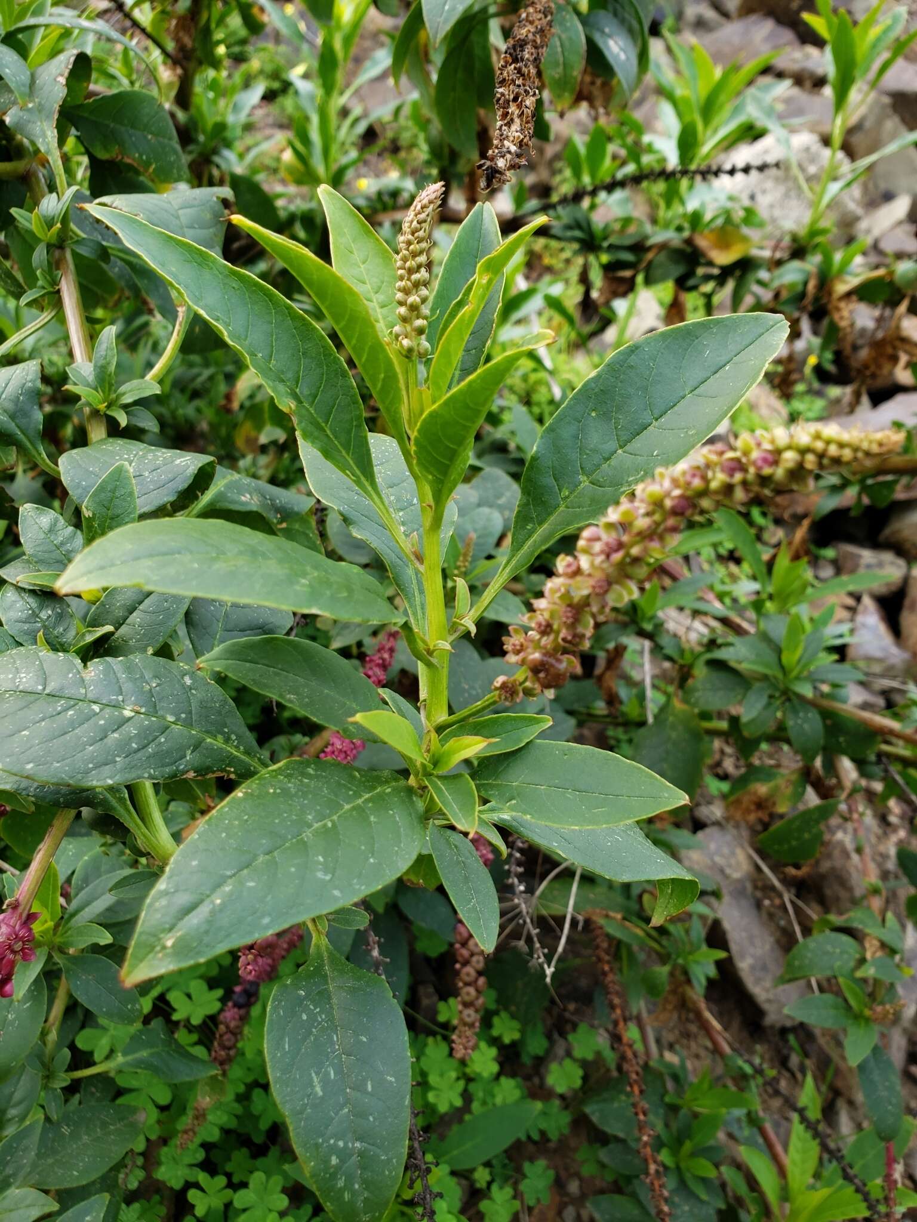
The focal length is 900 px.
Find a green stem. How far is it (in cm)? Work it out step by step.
Pixel: (434, 615)
Endpoints: (424, 485), (434, 722)
Apparent span = √((434 − 424)² + (722 − 485)²) = 237 px
Actual span ≈ 9.2 cm
Depth = focal length × actual span ÷ apparent span = 900 × 9.2 ÷ 237 = 34.9 cm
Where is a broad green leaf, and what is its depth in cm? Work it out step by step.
Pixel: (226, 570)
Endpoints: (82, 552), (383, 592)
Apparent span = √((383 − 82)² + (592 − 552)²) = 304 px
Actual span ≈ 8.8 cm
Depth = focal length × actual span ÷ apparent span = 900 × 8.8 ÷ 304 = 26.1 cm
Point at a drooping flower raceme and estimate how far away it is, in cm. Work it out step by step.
Pixel: (659, 531)
Endpoints: (494, 685), (894, 429)
Apparent span = √((894 − 494)² + (685 − 429)²) = 475 px
Actual span ≈ 16.9 cm
Depth = focal length × actual span ÷ apparent span = 900 × 16.9 ÷ 475 = 32.0 cm
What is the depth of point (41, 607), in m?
0.359
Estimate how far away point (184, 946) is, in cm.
24.2
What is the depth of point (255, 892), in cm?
25.4
